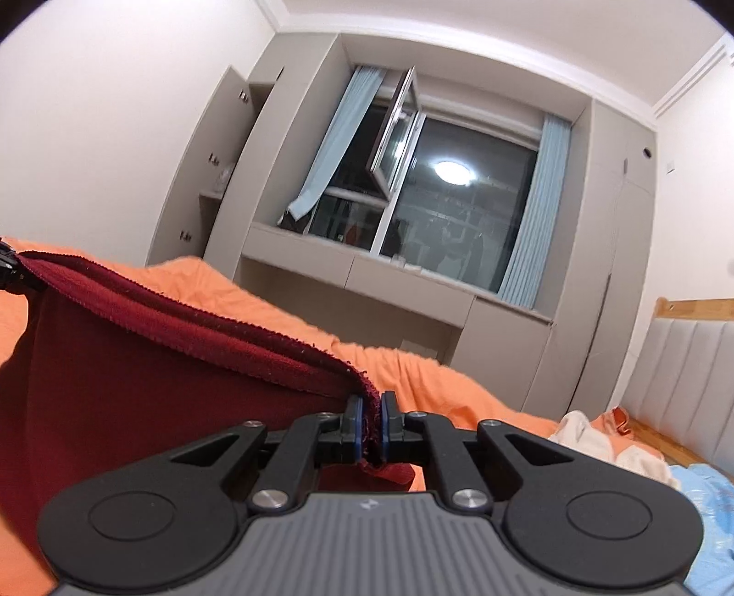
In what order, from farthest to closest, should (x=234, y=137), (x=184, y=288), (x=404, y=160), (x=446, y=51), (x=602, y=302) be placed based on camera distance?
(x=404, y=160) > (x=234, y=137) > (x=446, y=51) > (x=602, y=302) > (x=184, y=288)

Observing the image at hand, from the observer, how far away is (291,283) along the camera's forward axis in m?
2.106

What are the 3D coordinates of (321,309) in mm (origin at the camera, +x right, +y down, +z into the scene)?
(-300, -50, 2077)

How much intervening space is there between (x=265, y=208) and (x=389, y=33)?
159.5 centimetres

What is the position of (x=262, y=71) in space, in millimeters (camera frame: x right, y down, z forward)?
(-808, -1831, 1946)

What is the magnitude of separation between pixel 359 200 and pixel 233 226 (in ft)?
3.372

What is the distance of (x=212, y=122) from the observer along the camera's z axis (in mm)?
1867

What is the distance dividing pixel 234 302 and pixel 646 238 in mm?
2304

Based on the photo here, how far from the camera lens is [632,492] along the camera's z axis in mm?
47

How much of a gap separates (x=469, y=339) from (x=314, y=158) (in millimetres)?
1743

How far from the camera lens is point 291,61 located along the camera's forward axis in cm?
191.0

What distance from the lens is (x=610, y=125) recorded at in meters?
1.570

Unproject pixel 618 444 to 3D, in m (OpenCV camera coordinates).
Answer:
(0.728, 0.374, 0.752)

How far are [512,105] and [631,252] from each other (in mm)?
1500

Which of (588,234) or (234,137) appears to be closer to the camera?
(588,234)

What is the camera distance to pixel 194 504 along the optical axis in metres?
0.051

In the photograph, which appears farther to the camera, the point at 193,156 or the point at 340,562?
the point at 193,156

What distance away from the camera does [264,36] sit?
6.043ft

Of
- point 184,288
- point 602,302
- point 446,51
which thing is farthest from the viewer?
point 446,51

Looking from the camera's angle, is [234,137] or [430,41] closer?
[430,41]

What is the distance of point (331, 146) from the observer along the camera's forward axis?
2273 millimetres

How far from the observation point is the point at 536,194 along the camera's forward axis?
2.114m

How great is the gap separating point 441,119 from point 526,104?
2.439ft
